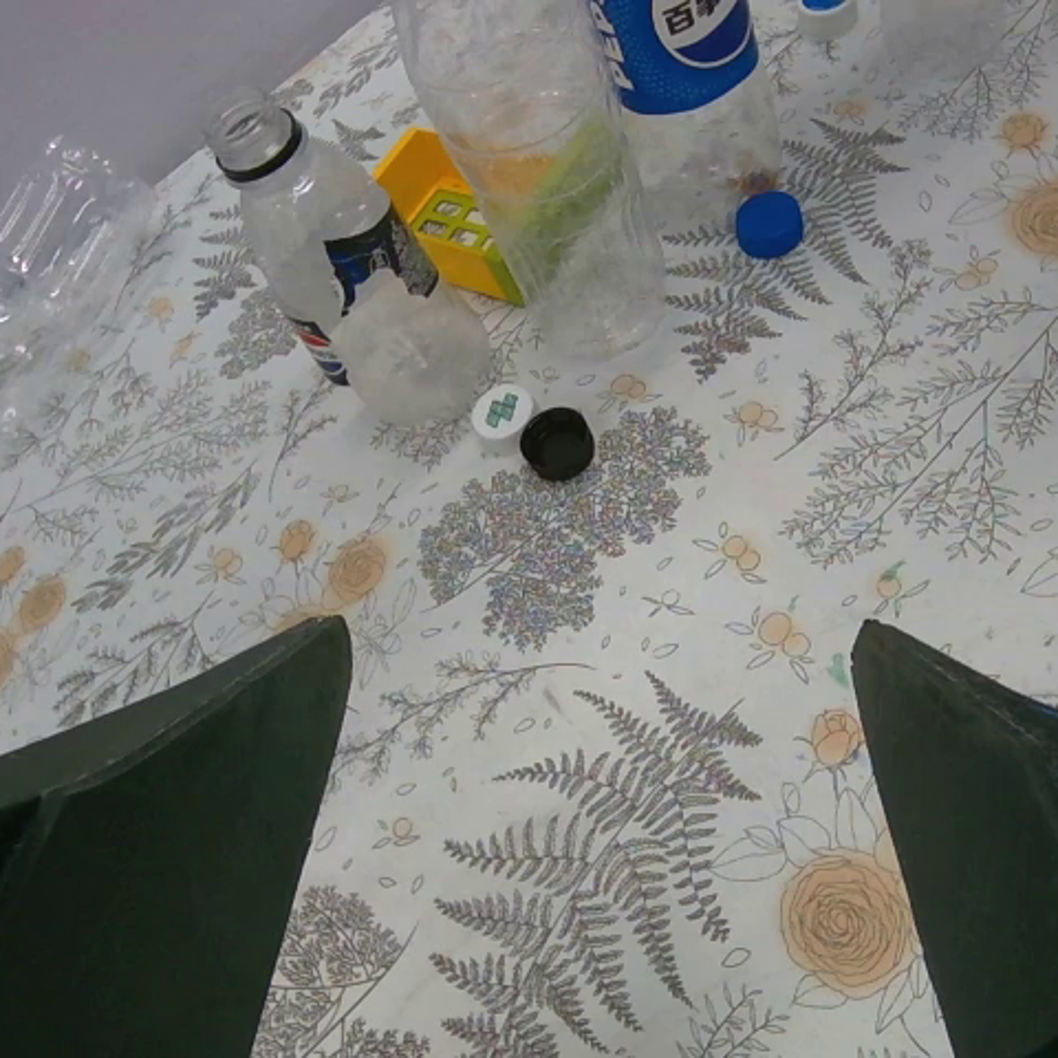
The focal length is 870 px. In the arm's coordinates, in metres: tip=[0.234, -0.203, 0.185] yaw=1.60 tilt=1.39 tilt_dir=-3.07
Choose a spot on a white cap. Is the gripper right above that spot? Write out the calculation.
White cap: pixel (501, 411)
Going straight down, the gripper lands at: (732, 821)
Offset right in the picture ≈ -0.087 m
Offset up in the picture ≈ 0.174 m
Picture right, in the arm's axes = (cos(yaw), sin(yaw)) = (cos(1.60), sin(1.60)) = (-0.029, 1.000)
Picture up, in the arm's axes = (-sin(yaw), cos(yaw)) = (-1.000, -0.029)
Move = offset right × picture right + offset up × picture up = -0.087 × (-0.029, 1.000) + 0.174 × (-1.000, -0.029) = (-0.171, -0.092) m
New position = tip + move = (0.234, -0.203) + (-0.171, -0.092) = (0.063, -0.295) m
Distance to move = √((-0.171)² + (-0.092)²) = 0.194 m
Lined up (within 0.02 m)? 0.194 ≥ 0.02, so no
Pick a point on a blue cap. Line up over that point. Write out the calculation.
Blue cap: pixel (768, 223)
Going straight down, the gripper lands at: (732, 821)
Offset right in the picture ≈ 0.035 m
Offset up in the picture ≈ 0.252 m
Picture right, in the arm's axes = (cos(yaw), sin(yaw)) = (cos(1.60), sin(1.60)) = (-0.029, 1.000)
Picture up, in the arm's axes = (-sin(yaw), cos(yaw)) = (-1.000, -0.029)
Move = offset right × picture right + offset up × picture up = 0.035 × (-0.029, 1.000) + 0.252 × (-1.000, -0.029) = (-0.253, 0.028) m
New position = tip + move = (0.234, -0.203) + (-0.253, 0.028) = (-0.019, -0.175) m
Distance to move = √((-0.253)² + 0.028²) = 0.255 m
Lined up before moving (within 0.02 m)? 0.255 ≥ 0.02, so no
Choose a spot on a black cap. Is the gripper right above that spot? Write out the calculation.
Black cap: pixel (560, 444)
Going straight down, the gripper lands at: (732, 821)
Offset right in the picture ≈ -0.062 m
Offset up in the picture ≈ 0.159 m
Picture right, in the arm's axes = (cos(yaw), sin(yaw)) = (cos(1.60), sin(1.60)) = (-0.029, 1.000)
Picture up, in the arm's axes = (-sin(yaw), cos(yaw)) = (-1.000, -0.029)
Move = offset right × picture right + offset up × picture up = -0.062 × (-0.029, 1.000) + 0.159 × (-1.000, -0.029) = (-0.157, -0.067) m
New position = tip + move = (0.234, -0.203) + (-0.157, -0.067) = (0.077, -0.270) m
Distance to move = √((-0.157)² + (-0.067)²) = 0.171 m
Lined up (within 0.02 m)? 0.171 ≥ 0.02, so no
